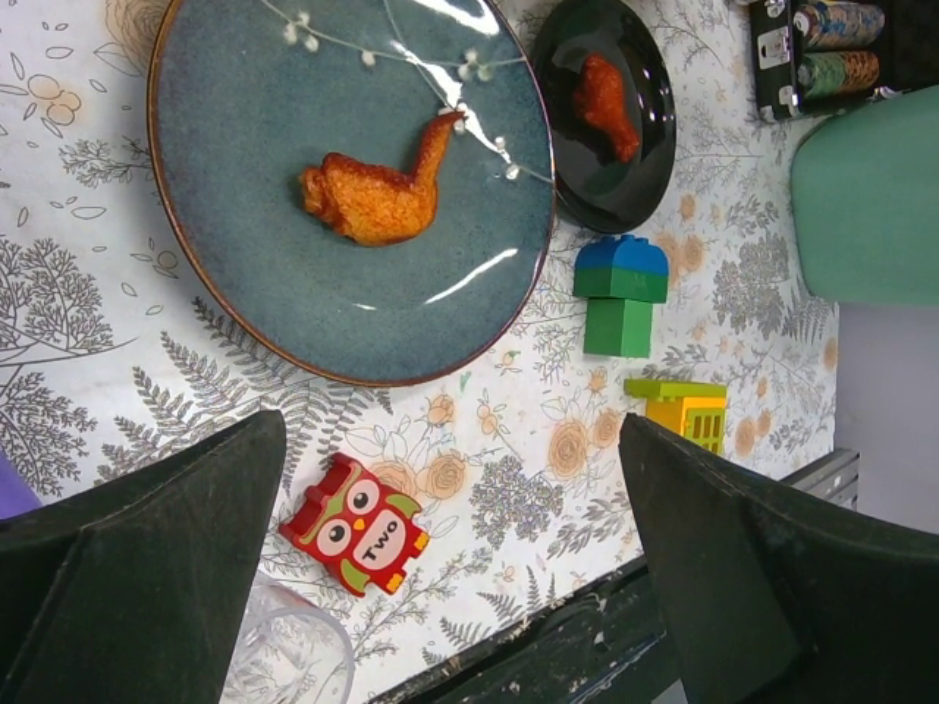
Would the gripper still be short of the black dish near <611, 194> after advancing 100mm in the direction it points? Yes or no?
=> yes
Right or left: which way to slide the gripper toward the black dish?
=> right
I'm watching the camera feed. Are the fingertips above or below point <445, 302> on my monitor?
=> below
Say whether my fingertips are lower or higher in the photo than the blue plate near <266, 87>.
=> lower
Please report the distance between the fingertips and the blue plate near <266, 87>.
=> around 184mm
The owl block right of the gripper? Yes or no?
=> no
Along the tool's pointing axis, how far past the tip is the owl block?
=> around 35mm
